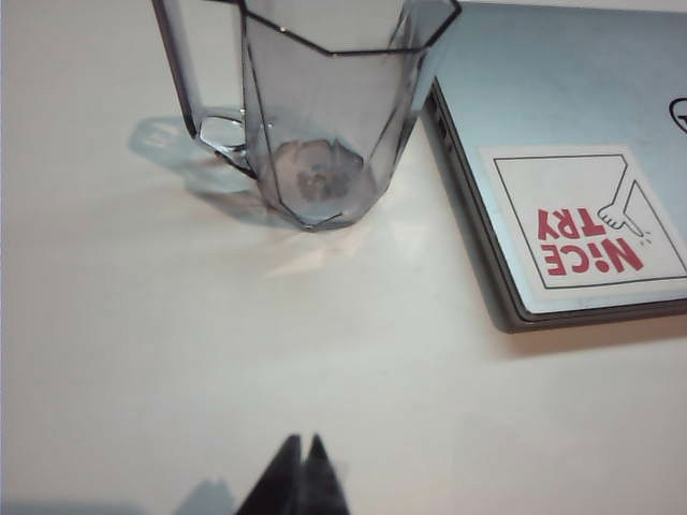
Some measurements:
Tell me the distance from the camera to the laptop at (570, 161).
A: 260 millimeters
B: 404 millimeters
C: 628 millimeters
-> A
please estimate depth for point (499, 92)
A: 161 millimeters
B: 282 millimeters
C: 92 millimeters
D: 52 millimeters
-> B
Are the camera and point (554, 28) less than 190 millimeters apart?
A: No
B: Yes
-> A
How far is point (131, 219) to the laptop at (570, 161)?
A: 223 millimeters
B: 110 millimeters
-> A
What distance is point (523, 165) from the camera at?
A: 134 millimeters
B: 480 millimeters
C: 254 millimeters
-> C
